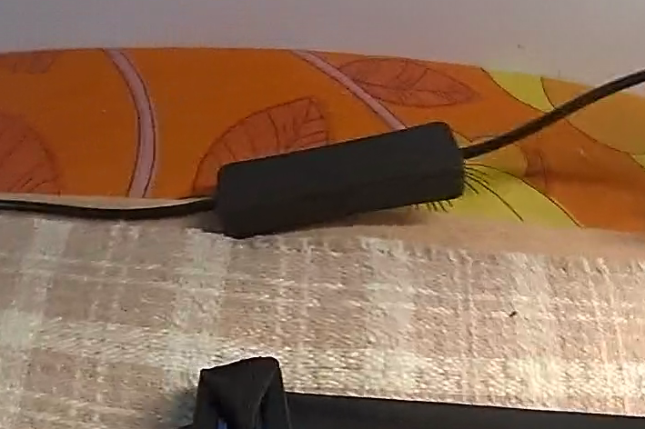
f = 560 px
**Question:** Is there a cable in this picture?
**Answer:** Yes, there is a dark cable running across the scene.

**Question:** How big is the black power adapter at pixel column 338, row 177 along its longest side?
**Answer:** Around 8.5 centimetres long.

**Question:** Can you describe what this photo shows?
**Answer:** A black rectangular block with a cord coming out of each end rests on light woven fabric, in front of a bright orange leaf-patterned cloth.

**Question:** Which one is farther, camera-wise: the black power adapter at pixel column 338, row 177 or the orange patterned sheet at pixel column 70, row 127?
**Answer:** My answer is the orange patterned sheet.

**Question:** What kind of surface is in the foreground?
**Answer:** It is a beige and white checked woven fabric.

